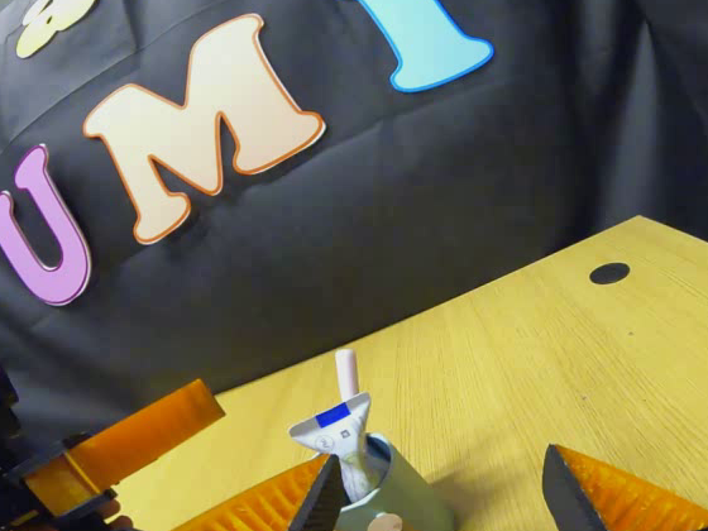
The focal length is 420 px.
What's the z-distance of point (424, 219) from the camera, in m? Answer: 0.57 metres
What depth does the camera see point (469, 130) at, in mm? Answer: 532 millimetres
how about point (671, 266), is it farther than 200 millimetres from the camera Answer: Yes
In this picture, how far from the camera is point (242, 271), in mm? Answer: 610 millimetres
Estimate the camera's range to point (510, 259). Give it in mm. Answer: 584 millimetres
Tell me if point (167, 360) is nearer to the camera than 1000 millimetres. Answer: Yes
